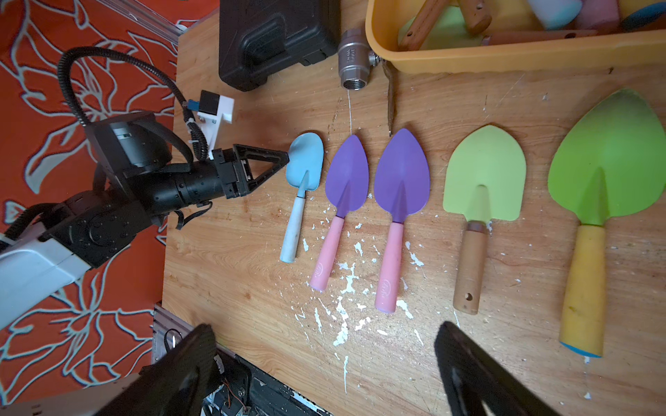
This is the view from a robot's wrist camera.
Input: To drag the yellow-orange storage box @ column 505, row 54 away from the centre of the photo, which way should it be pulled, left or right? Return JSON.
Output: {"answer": "right"}
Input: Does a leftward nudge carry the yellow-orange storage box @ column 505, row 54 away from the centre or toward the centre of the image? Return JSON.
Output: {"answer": "toward the centre"}
